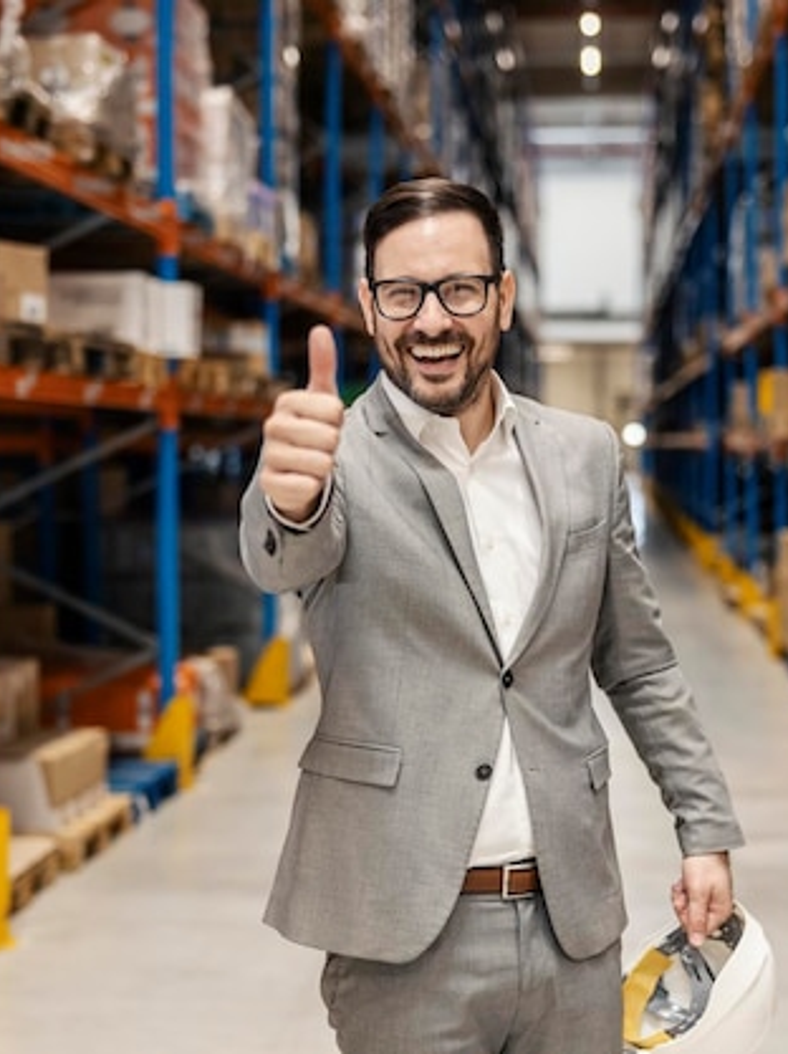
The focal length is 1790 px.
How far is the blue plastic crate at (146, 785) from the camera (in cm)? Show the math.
Opposite edges: (108, 785), (177, 785)
Physical span ≈ 28.2 cm
Apparent span = 177 − 108 = 69 px
Distance = focal length × physical span / apparent span = 1790 × 28.2 / 69 = 731.6 cm
